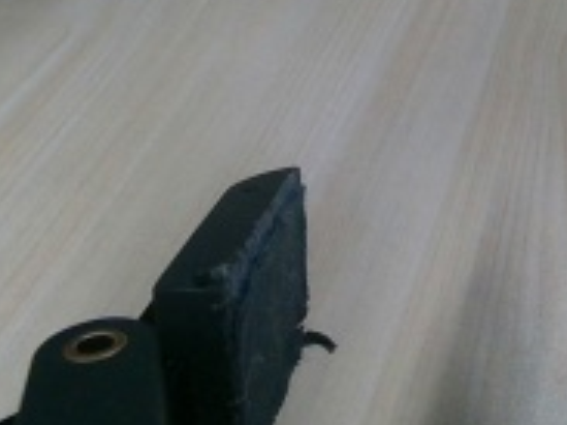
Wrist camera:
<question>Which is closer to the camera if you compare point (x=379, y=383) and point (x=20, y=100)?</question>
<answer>It's point (x=379, y=383).</answer>
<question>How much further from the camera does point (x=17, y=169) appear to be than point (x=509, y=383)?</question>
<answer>4.6 centimetres more distance.</answer>
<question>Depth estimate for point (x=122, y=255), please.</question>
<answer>Looks like 17.5 centimetres.</answer>
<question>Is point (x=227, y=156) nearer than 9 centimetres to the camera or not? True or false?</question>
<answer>false</answer>
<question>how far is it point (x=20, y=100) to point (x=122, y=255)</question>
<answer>They're about 6.3 centimetres apart.</answer>
